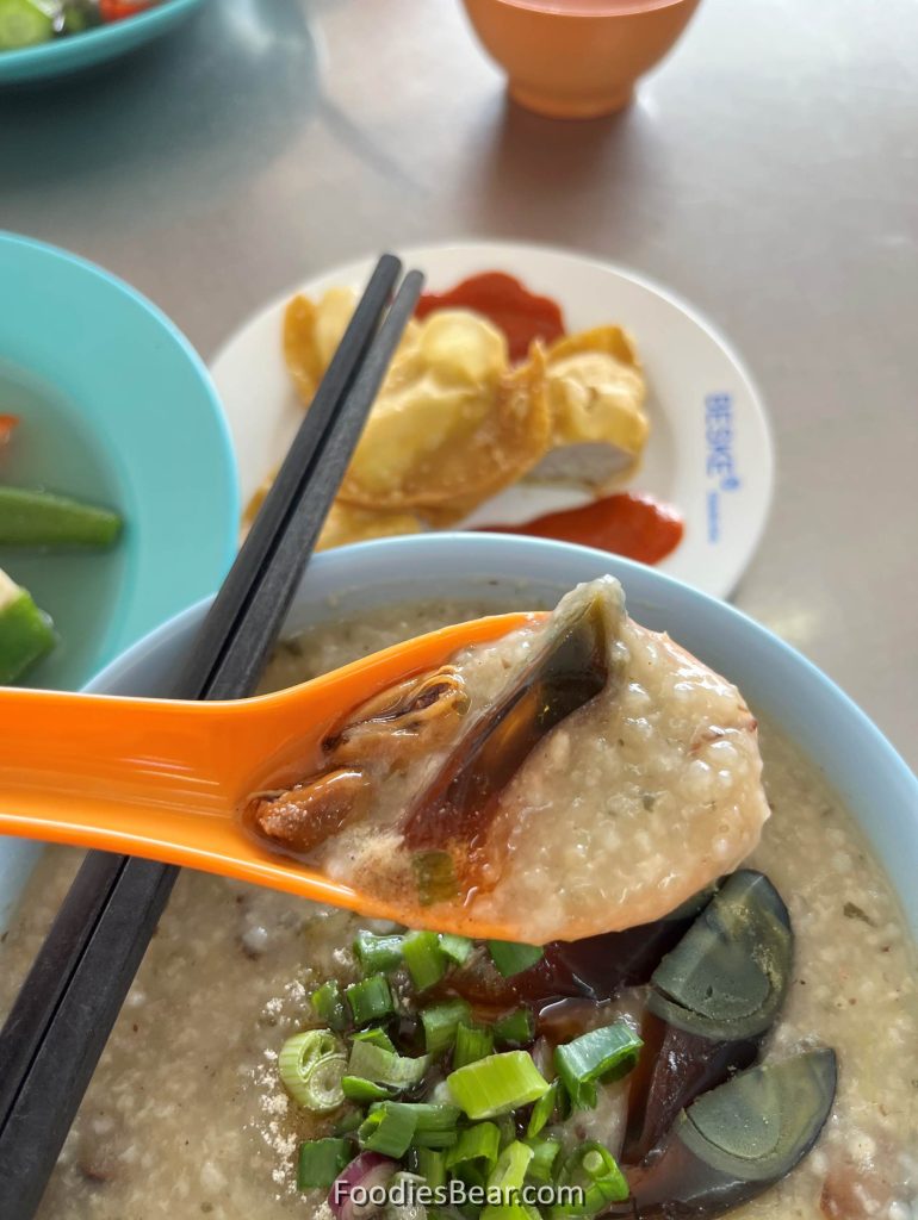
Operator: Could you tell me the width of the chopped spring onion at (x=497, y=1084)?
Robot: 1.1 centimetres wide.
Operator: Report the depth value at the chopped spring onion at (x=497, y=1084).
Robot: The chopped spring onion at (x=497, y=1084) sits about 26.2 centimetres away.
Operator: The golden fried dumpling at (x=451, y=419): how wide?
Robot: Just about 6.1 centimetres.
Operator: Roughly how long would you say the red ketchup at (x=611, y=526) is?
Robot: Around 5.4 centimetres, longest side.
Operator: From end to end, how long is the white plate at (x=588, y=291)?
Robot: About 14.9 centimetres, I think.
